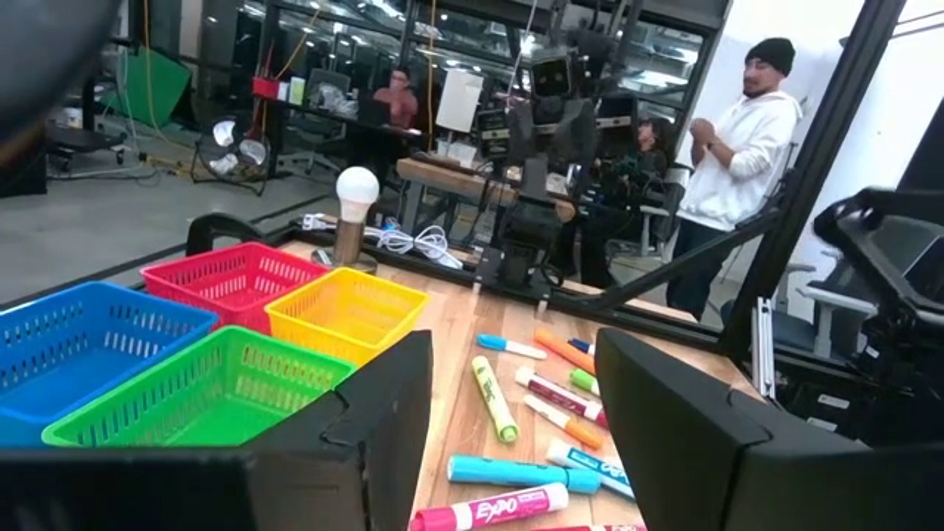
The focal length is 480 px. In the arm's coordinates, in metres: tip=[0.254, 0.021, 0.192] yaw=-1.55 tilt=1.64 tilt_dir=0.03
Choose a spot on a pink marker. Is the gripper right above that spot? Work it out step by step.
Pink marker: pixel (539, 500)
Where the gripper would land: below the picture
Gap right in the picture ≈ 0.076 m
Gap up in the picture ≈ 0.182 m
Picture right, in the arm's axes = (cos(yaw), sin(yaw)) = (cos(-1.55), sin(-1.55)) = (0.021, -1.000)
Picture up, in the arm's axes = (-sin(yaw), cos(yaw)) = (1.000, 0.021)
Move = gap right * picture right + gap up * picture up = 0.076 * (0.021, -1.000) + 0.182 * (1.000, 0.021) = (0.184, -0.072) m
Target = tip + move = (0.254, 0.021) + (0.184, -0.072) = (0.438, -0.051) m
Distance to move = sqrt(0.184^2 + (-0.072)^2) = 0.198 m
Lined up (within 0.02 m)? 0.198 >= 0.02, so no
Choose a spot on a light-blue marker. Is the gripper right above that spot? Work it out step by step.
Light-blue marker: pixel (469, 469)
Where the gripper would land: below the picture
Gap right in the picture ≈ 0.025 m
Gap up in the picture ≈ 0.202 m
Picture right, in the arm's axes = (cos(yaw), sin(yaw)) = (cos(-1.55), sin(-1.55)) = (0.021, -1.000)
Picture up, in the arm's axes = (-sin(yaw), cos(yaw)) = (1.000, 0.021)
Move = gap right * picture right + gap up * picture up = 0.025 * (0.021, -1.000) + 0.202 * (1.000, 0.021) = (0.203, -0.021) m
Target = tip + move = (0.254, 0.021) + (0.203, -0.021) = (0.457, 0.000) m
Distance to move = sqrt(0.203^2 + (-0.021)^2) = 0.204 m
Lined up (within 0.02 m)? 0.204 >= 0.02, so no
